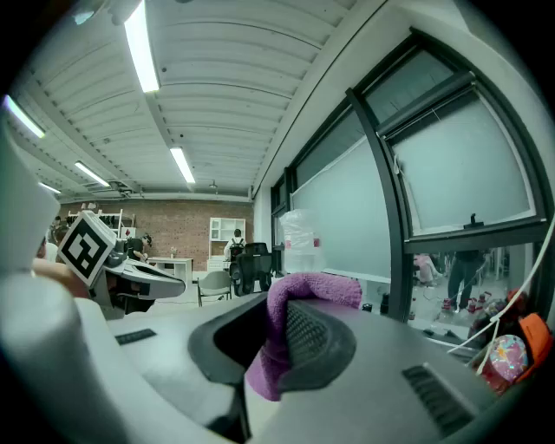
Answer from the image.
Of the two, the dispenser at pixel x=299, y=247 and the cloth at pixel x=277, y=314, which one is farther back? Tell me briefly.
The farther one is the dispenser.
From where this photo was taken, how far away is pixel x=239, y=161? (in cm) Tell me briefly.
Looks like 258 centimetres.
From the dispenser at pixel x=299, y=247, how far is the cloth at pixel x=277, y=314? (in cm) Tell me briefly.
Estimated: 74 centimetres.
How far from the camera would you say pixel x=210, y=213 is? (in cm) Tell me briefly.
361 centimetres from the camera.
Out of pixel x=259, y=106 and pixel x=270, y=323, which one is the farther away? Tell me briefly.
It would be pixel x=259, y=106.
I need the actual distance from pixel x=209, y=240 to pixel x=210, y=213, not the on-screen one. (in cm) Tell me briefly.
roughly 79 centimetres
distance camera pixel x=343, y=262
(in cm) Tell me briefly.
Depth: 121 centimetres.
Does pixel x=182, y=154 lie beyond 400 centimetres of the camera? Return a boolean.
false
